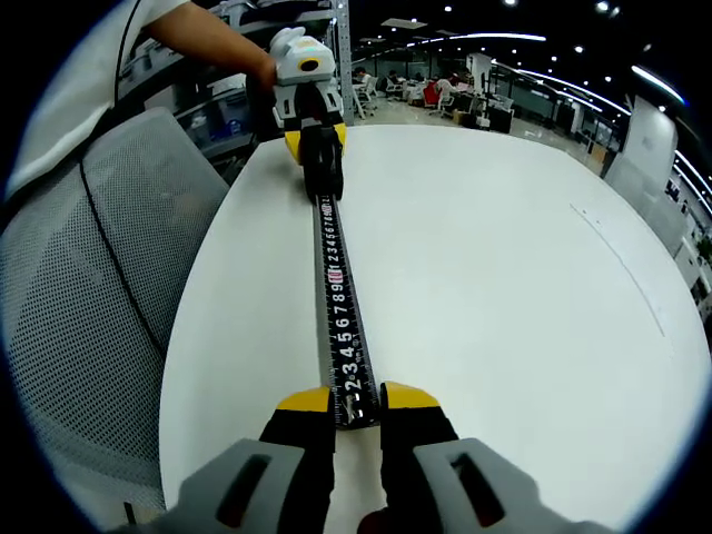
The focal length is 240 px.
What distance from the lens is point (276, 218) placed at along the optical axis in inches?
9.93

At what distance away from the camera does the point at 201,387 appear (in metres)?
0.125

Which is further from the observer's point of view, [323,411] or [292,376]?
[292,376]

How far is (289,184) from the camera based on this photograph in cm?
31.2

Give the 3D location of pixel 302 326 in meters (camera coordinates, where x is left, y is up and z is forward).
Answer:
(0.041, -0.036, 0.160)

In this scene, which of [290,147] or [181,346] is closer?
[181,346]

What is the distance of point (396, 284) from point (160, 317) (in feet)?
0.756

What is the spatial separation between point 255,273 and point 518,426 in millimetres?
239

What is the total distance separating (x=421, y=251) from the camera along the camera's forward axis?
0.205 m

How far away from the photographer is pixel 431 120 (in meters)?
3.311

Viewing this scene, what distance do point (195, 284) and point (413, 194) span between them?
266mm

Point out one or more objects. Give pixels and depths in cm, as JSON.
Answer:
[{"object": "blade", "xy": [337, 300], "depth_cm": 16.1}]

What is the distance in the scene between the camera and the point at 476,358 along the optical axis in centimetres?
13.7

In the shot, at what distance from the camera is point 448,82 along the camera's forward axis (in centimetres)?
308.4

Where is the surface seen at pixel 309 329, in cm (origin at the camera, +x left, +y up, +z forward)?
(3.5, -3.8, 15.8)

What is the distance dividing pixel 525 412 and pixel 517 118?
662.9cm

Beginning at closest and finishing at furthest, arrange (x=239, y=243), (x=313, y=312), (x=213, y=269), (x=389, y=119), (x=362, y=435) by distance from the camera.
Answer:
(x=362, y=435) → (x=313, y=312) → (x=213, y=269) → (x=239, y=243) → (x=389, y=119)

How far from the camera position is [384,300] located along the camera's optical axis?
17.3 cm
